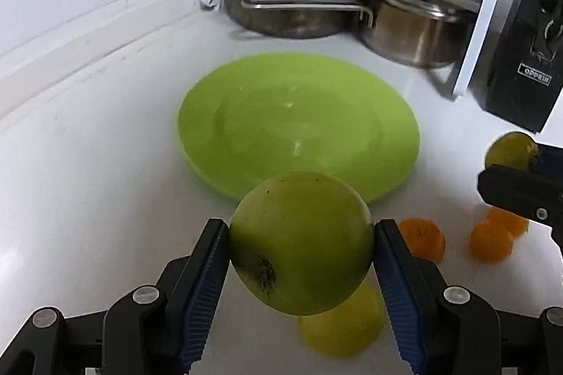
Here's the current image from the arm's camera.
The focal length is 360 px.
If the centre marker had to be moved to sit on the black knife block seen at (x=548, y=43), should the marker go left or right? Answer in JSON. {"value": "right"}
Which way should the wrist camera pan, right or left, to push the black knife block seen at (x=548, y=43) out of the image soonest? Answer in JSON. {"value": "left"}
